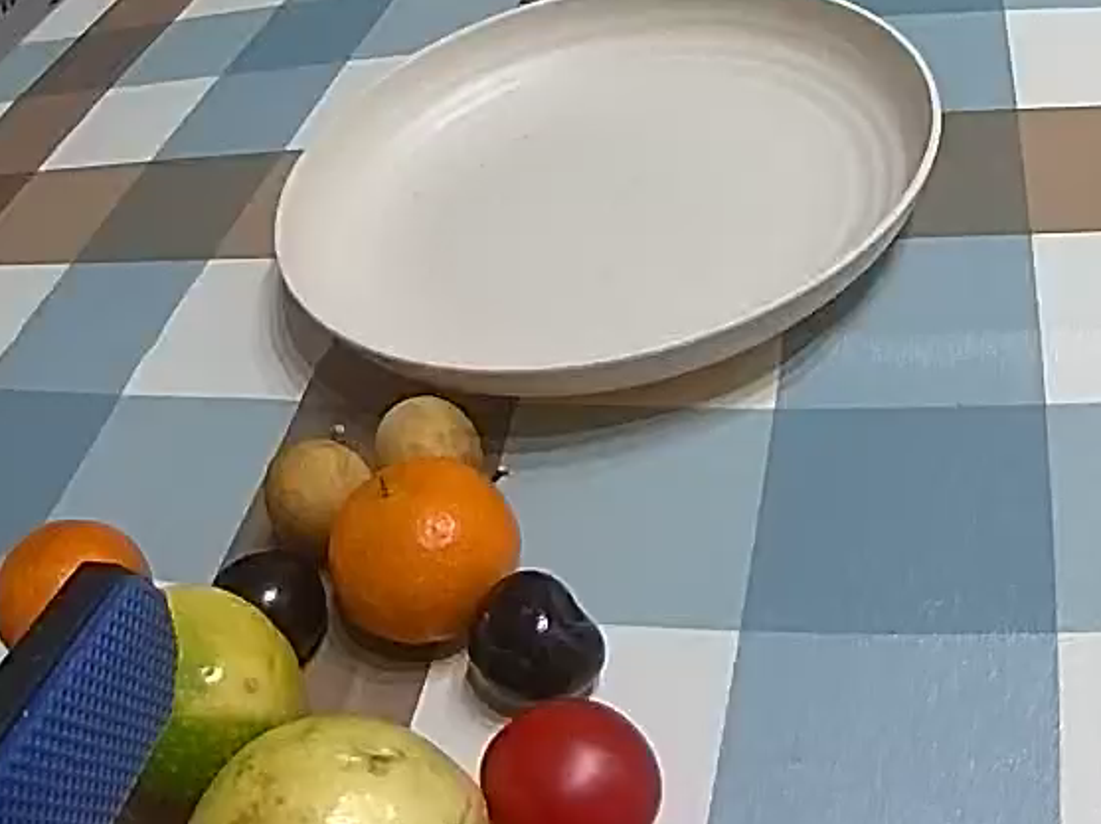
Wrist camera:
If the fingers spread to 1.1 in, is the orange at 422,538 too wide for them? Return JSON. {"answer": true}
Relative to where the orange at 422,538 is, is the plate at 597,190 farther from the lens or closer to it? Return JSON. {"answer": "farther"}
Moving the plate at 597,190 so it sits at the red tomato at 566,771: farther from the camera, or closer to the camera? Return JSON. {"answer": "closer"}
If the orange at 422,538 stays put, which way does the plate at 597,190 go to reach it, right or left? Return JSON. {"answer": "left"}
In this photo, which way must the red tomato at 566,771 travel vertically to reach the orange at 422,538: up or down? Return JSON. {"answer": "up"}
